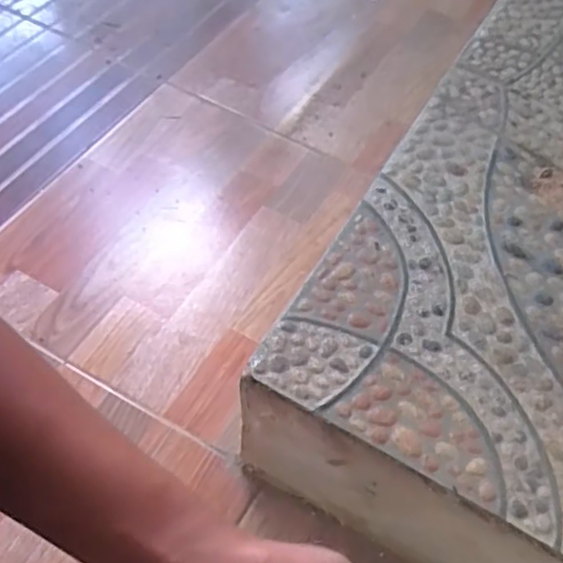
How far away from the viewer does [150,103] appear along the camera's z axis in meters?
0.83

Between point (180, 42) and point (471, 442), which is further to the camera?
point (180, 42)

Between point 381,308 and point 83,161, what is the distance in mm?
481

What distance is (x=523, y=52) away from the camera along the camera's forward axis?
634 mm

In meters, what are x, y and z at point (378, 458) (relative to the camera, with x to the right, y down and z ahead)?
(0.063, 0.115, 0.381)

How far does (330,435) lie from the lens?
1.279 feet

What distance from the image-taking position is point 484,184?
51.9cm

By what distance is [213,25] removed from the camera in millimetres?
972

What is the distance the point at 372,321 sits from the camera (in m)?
0.43

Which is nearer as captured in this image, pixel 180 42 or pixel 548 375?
pixel 548 375

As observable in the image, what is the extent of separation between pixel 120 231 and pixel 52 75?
29.8cm

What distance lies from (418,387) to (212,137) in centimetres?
50.6

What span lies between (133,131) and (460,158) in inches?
17.47

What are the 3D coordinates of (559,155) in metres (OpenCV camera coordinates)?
(0.254, -0.114, 0.549)

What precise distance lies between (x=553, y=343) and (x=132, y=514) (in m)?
0.31

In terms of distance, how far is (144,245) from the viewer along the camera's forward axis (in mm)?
693

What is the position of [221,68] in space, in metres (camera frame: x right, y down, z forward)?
(-0.084, -0.299, 0.873)

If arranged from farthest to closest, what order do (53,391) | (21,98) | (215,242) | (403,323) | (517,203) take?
(21,98)
(215,242)
(517,203)
(403,323)
(53,391)

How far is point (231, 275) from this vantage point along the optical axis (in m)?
0.67

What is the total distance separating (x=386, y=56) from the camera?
0.92 m

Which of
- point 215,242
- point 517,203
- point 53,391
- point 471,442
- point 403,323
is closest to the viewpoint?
point 53,391

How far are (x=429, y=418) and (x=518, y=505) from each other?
74 millimetres
